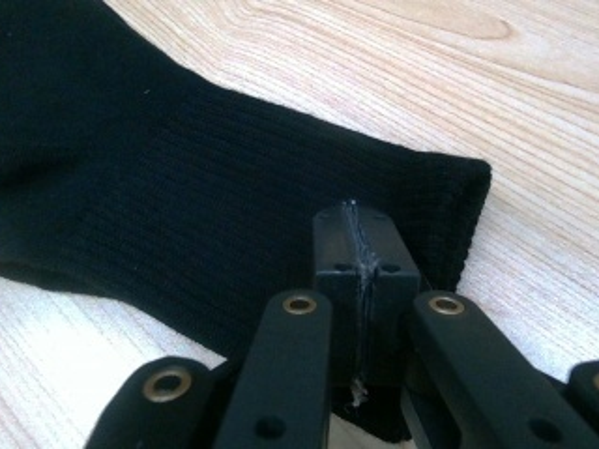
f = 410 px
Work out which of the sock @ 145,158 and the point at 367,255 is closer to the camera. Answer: the point at 367,255
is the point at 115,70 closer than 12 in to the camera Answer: yes
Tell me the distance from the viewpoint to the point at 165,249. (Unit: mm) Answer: 100 mm
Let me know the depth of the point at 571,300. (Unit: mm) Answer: 107 mm
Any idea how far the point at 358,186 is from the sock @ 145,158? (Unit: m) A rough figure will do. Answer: 0.06 m
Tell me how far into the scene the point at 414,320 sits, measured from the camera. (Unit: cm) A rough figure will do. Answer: 7 cm
